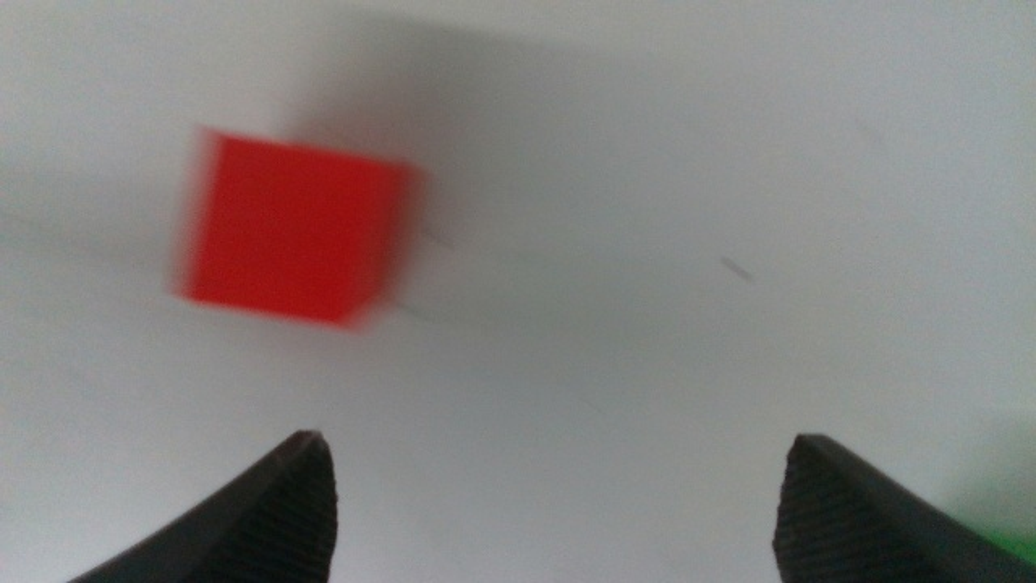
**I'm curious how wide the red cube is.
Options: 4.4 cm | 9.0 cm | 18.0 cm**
4.4 cm

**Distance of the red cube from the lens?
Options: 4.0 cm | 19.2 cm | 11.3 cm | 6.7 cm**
19.2 cm

